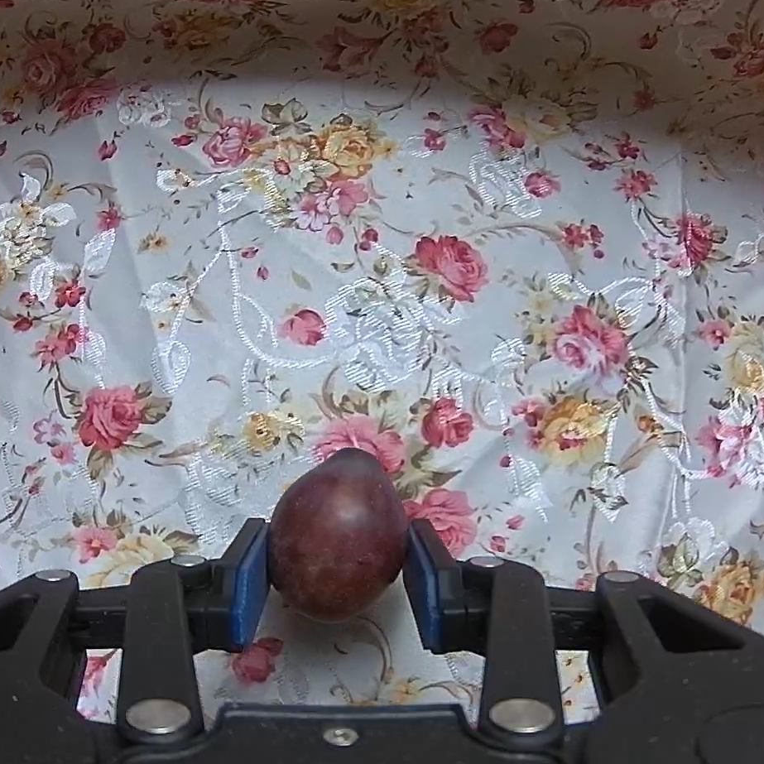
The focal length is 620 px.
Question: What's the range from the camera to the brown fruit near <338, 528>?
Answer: It's 12.9cm away.

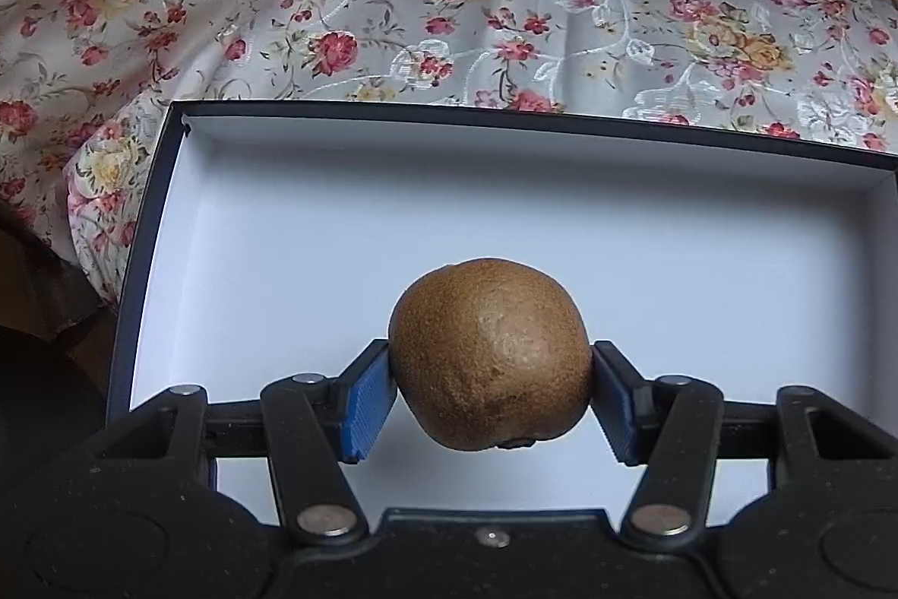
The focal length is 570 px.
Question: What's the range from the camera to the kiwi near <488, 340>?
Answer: It's 12.2cm away.

